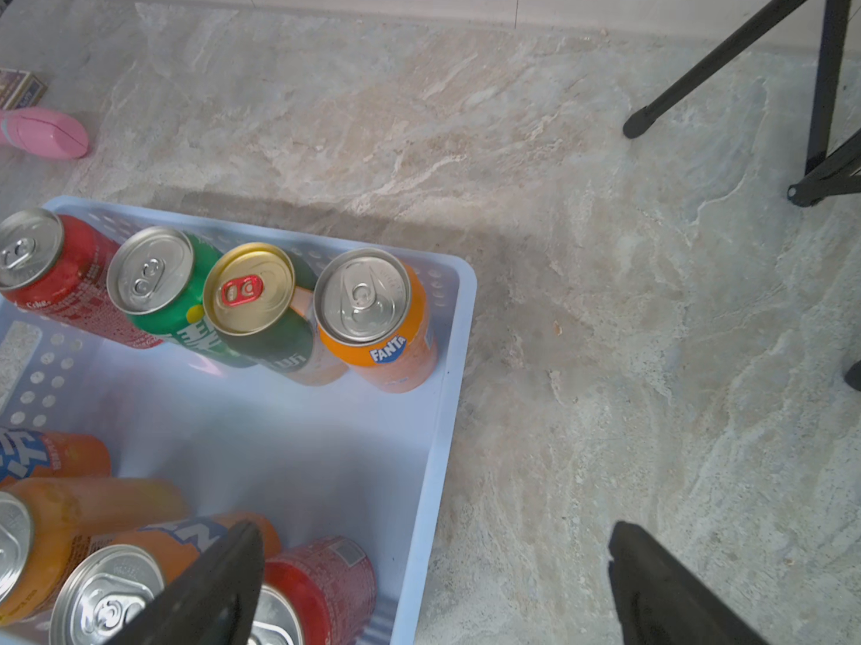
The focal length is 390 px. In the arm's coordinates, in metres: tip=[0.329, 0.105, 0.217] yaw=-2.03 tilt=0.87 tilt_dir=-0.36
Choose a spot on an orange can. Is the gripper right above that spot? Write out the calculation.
Orange can: pixel (33, 454)
Spot straight below the gripper: (467, 510)
Offset right in the image ≈ -0.287 m
Offset up in the image ≈ 0.029 m
Image right, in the arm's axes = (cos(yaw), sin(yaw)) = (cos(-2.03), sin(-2.03)) = (-0.443, -0.896)
Image up, in the arm's axes = (-sin(yaw), cos(yaw)) = (0.896, -0.443)
Move = offset right * image right + offset up * image up = -0.287 * (-0.443, -0.896) + 0.029 * (0.896, -0.443) = (0.153, 0.244) m
New position = tip + move = (0.329, 0.105) + (0.153, 0.244) = (0.482, 0.349) m
Distance to move = sqrt(0.153^2 + 0.244^2) = 0.288 m
Lined up (within 0.02 m)? 0.288 >= 0.02, so no
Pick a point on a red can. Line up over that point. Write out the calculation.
Red can: pixel (45, 257)
Spot straight below the gripper: (467, 510)
Offset right in the image ≈ -0.261 m
Offset up in the image ≈ 0.136 m
Image right, in the arm's axes = (cos(yaw), sin(yaw)) = (cos(-2.03), sin(-2.03)) = (-0.443, -0.896)
Image up, in the arm's axes = (-sin(yaw), cos(yaw)) = (0.896, -0.443)
Move = offset right * image right + offset up * image up = -0.261 * (-0.443, -0.896) + 0.136 * (0.896, -0.443) = (0.237, 0.174) m
New position = tip + move = (0.329, 0.105) + (0.237, 0.174) = (0.566, 0.279) m
Distance to move = sqrt(0.237^2 + 0.174^2) = 0.294 m
Already lined up (within 0.02 m)? 0.294 >= 0.02, so no
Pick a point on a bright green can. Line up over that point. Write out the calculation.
Bright green can: pixel (161, 262)
Spot straight below the gripper: (467, 510)
Offset right in the image ≈ -0.178 m
Offset up in the image ≈ 0.128 m
Image right, in the arm's axes = (cos(yaw), sin(yaw)) = (cos(-2.03), sin(-2.03)) = (-0.443, -0.896)
Image up, in the arm's axes = (-sin(yaw), cos(yaw)) = (0.896, -0.443)
Move = offset right * image right + offset up * image up = -0.178 * (-0.443, -0.896) + 0.128 * (0.896, -0.443) = (0.194, 0.103) m
New position = tip + move = (0.329, 0.105) + (0.194, 0.103) = (0.523, 0.208) m
Distance to move = sqrt(0.194^2 + 0.103^2) = 0.220 m
Already lined up (within 0.02 m)? 0.220 >= 0.02, so no
